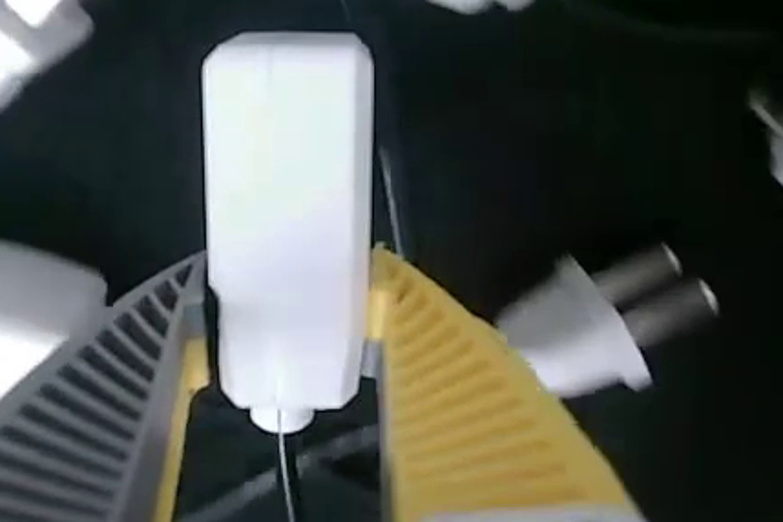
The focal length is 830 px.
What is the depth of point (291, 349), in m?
0.117
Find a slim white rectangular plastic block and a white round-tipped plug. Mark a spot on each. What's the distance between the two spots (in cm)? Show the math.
Slim white rectangular plastic block: at (287, 134), depth ~ 11.2 cm
White round-tipped plug: at (2, 59), depth ~ 12.4 cm
Difference across the image ~ 4.4 cm
Depth difference = 12.4 - 11.2 = 1.2 cm
Total distance = sqrt(difference across the image**2 + depth difference**2) = sqrt(4.4**2 + 1.2**2) = 4.6 cm
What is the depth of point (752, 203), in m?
0.147
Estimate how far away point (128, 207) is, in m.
0.153
